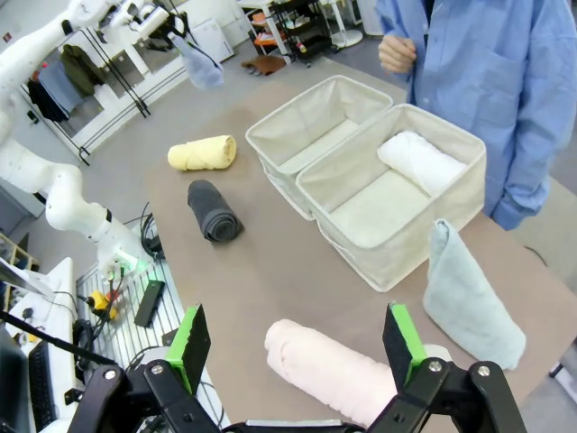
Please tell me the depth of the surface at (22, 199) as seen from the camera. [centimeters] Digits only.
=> 339.2
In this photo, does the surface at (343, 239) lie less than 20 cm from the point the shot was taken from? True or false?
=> false
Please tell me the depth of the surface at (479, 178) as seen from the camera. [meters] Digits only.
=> 0.481
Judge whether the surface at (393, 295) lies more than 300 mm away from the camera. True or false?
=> true
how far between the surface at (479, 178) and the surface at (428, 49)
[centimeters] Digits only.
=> 26.5
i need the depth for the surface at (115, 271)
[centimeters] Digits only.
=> 97.9
